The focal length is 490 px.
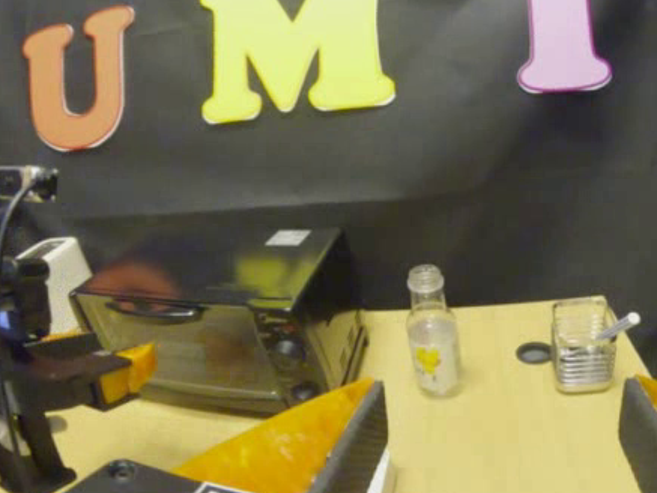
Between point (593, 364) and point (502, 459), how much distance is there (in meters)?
0.17

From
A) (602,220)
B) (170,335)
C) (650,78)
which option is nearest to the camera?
(170,335)

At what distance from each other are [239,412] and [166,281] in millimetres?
213

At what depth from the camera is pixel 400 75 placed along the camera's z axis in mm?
752

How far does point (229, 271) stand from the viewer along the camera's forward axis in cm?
59.1

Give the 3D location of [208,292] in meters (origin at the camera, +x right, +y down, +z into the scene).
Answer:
(-0.142, 0.060, 0.542)

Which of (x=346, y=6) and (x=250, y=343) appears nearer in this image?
(x=250, y=343)

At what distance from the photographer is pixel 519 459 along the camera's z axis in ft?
1.45

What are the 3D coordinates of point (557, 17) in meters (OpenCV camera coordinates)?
(0.348, -0.430, 0.631)

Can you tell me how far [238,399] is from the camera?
585 mm

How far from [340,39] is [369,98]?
5.10 inches

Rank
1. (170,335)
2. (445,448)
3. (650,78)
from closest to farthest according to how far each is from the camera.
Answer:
(445,448) < (170,335) < (650,78)

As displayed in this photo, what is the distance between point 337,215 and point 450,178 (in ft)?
0.70

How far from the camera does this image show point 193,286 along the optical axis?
1.848 feet

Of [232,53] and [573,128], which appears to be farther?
[232,53]

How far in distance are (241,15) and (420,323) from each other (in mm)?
676

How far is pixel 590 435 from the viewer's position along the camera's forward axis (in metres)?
0.44

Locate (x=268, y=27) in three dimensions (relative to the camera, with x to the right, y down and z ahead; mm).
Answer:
(-136, -428, 776)

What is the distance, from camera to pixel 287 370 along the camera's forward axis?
52.6cm

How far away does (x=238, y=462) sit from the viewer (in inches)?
4.25

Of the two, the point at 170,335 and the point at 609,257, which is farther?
the point at 609,257

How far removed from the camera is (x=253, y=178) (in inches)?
34.41

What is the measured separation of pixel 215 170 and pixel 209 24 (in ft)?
1.01
